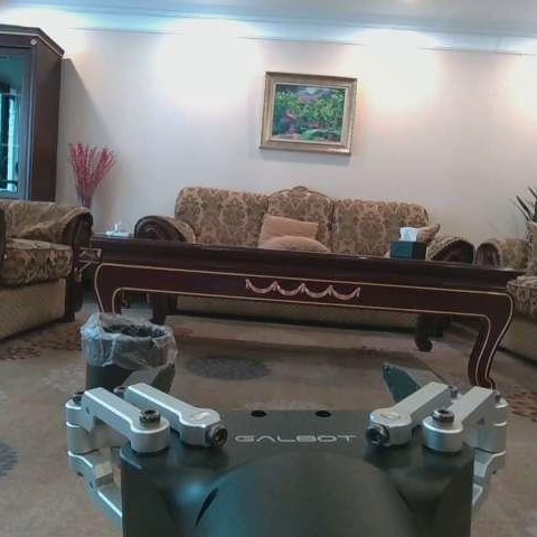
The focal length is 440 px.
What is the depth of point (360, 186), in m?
3.827
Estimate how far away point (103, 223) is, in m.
3.908
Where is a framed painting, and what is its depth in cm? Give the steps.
Pixel: (310, 109)
Opposite edges: (264, 110), (354, 116)
Size in the image = sqrt((354 - 264)^2 + (116 - 110)^2) = 90 px
Actual size: about 78.6 cm
Depth = focal length * actual size / size in the image = 440 * 78.6 / 90 = 384.3 cm
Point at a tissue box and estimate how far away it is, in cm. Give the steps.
Pixel: (402, 248)
Opposite edges: (390, 248), (425, 250)
Size in the image = sqrt((425 - 390)^2 + (250 - 248)^2) = 35 px
Actual size: about 16.6 cm
Depth = focal length * actual size / size in the image = 440 * 16.6 / 35 = 208.7 cm
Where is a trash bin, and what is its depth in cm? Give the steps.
Pixel: (123, 347)
Opposite edges: (82, 350), (176, 354)
Size in the image = sqrt((176 - 82)^2 + (354 - 350)^2) = 94 px
Actual size: about 24.8 cm
Depth = focal length * actual size / size in the image = 440 * 24.8 / 94 = 116.1 cm
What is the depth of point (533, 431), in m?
1.393
